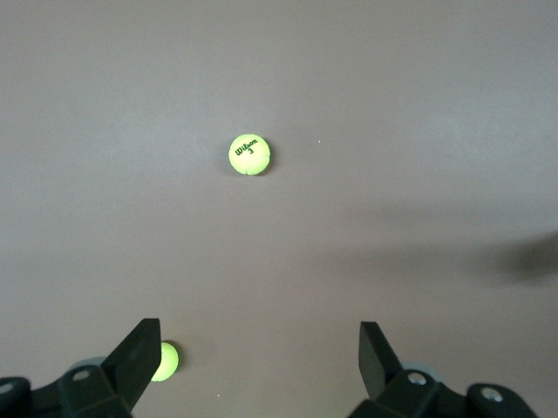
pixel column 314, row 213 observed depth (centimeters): 61.4
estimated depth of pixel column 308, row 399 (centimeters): 65.9
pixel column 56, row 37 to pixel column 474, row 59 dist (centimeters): 73.0
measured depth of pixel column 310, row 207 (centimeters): 61.3
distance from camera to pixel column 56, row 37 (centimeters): 59.3
